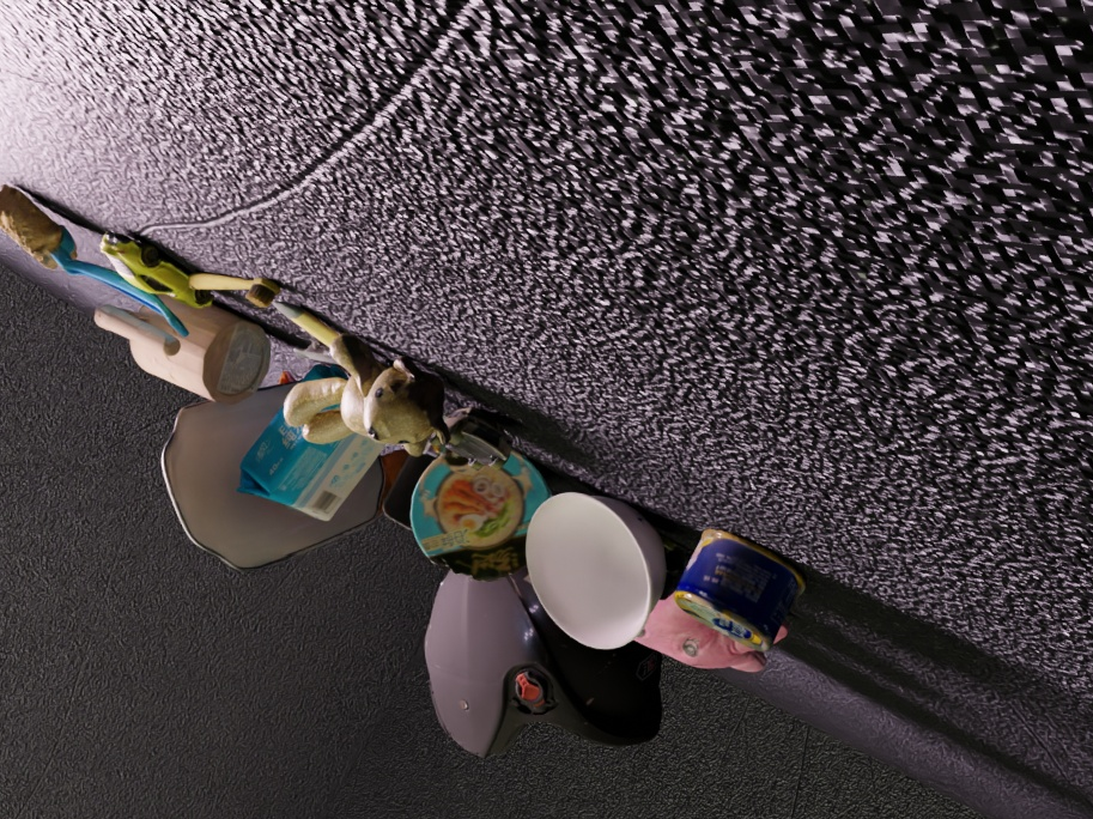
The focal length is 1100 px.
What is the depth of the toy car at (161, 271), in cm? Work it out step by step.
Edge pixels: (104, 234), (197, 307)
True size: about 9.6 cm
Apparent size = sqrt((197 - 104)^2 + (307 - 234)^2) = 118 px
Distance from the camera = focal length * true size / apparent size = 1100 * 9.6 / 118 = 89.5 cm
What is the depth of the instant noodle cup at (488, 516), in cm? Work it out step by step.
Edge pixels: (411, 496), (550, 496)
True size: about 11.5 cm
Apparent size = 550 - 411 = 139 px
Distance from the camera = focal length * true size / apparent size = 1100 * 11.5 / 139 = 91.0 cm
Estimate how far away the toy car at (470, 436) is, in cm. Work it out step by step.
Edge pixels: (437, 449), (513, 449)
True size: about 5.2 cm
Apparent size = 513 - 437 = 76 px
Distance from the camera = focal length * true size / apparent size = 1100 * 5.2 / 76 = 75.3 cm
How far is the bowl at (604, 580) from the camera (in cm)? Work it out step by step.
Edge pixels: (595, 495), (595, 648)
True size: about 11.4 cm
Apparent size = 648 - 495 = 153 px
Distance from the camera = focal length * true size / apparent size = 1100 * 11.4 / 153 = 82.0 cm
